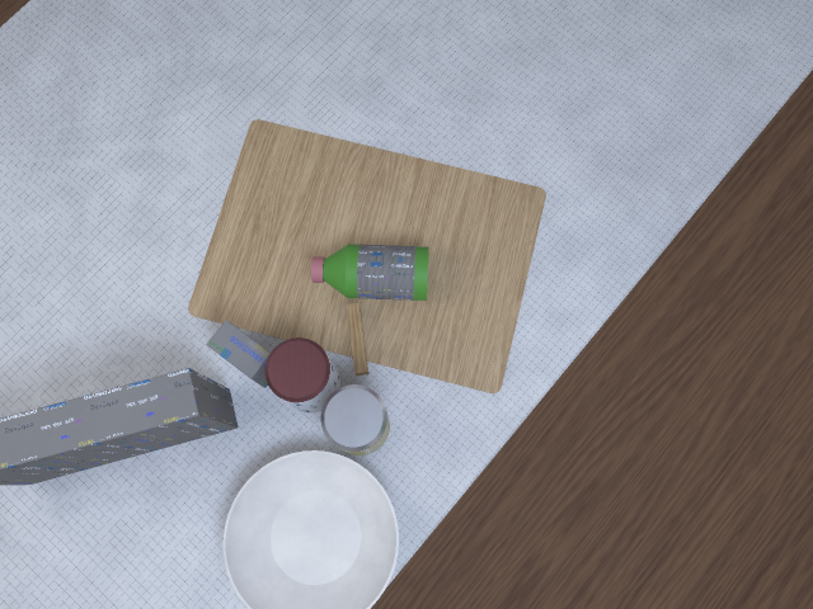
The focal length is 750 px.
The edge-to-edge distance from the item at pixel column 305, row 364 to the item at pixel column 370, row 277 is 0.072 meters.
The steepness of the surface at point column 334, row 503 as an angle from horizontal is 1°.
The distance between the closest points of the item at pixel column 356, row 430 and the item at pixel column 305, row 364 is 0.009 meters.
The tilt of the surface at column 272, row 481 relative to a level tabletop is 47°.
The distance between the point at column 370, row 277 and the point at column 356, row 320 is 0.057 meters.
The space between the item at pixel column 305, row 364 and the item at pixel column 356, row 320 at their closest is 0.019 meters.
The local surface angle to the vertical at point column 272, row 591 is 46°.
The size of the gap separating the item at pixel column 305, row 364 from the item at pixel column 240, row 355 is 0.008 meters.
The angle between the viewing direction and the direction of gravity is 13°.
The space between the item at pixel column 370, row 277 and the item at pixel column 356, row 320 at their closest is 0.005 meters.
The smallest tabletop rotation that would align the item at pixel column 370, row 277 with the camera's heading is 88°.
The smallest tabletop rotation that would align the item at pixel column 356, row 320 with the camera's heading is 8°.
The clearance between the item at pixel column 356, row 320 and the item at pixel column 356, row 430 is 0.025 meters.
